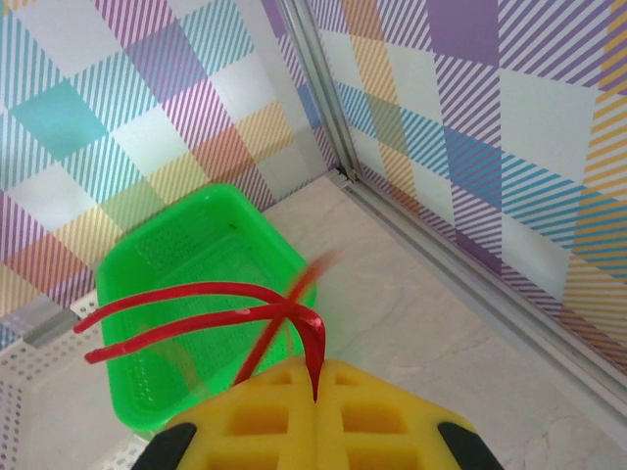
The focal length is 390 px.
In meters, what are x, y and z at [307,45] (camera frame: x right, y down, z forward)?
(-0.003, -0.310, 0.621)

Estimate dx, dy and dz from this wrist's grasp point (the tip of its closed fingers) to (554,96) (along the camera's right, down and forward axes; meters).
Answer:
(0.194, -0.147, 0.211)

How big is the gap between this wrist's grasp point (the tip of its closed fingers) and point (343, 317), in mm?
429

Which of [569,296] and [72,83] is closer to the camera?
[569,296]

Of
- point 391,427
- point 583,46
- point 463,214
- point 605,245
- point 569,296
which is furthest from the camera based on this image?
point 463,214

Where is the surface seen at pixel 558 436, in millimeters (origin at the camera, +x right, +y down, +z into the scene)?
(225, 180, 344)

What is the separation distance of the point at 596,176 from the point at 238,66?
1.697 feet

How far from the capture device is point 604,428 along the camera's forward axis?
33.9 cm

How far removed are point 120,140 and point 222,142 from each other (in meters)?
0.163

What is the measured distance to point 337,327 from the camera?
0.505m

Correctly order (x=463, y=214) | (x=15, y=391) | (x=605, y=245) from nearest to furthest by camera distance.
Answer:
(x=605, y=245), (x=463, y=214), (x=15, y=391)

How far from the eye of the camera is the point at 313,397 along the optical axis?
73mm

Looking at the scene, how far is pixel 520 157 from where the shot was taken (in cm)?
37.3

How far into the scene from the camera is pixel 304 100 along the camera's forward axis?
0.697 metres

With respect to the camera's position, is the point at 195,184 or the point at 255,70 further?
the point at 195,184

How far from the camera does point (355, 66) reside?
568mm

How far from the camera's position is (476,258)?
55.9cm

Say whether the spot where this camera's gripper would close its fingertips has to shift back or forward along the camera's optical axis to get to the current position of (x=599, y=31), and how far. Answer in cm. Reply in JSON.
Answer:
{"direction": "forward", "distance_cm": 15.7}

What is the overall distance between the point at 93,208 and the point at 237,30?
1.210 ft

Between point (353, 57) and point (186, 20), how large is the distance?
248 millimetres

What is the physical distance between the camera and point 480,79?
36.5cm

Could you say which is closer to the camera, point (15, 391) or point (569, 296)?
point (569, 296)

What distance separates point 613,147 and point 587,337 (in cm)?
24.2

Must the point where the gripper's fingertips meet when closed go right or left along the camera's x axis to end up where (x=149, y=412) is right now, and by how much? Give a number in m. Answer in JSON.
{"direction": "left", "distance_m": 0.172}

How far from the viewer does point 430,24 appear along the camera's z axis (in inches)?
15.03

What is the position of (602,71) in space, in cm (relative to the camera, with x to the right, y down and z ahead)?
(20.1, -11.3, 26.1)

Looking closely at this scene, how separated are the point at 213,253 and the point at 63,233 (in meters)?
0.245
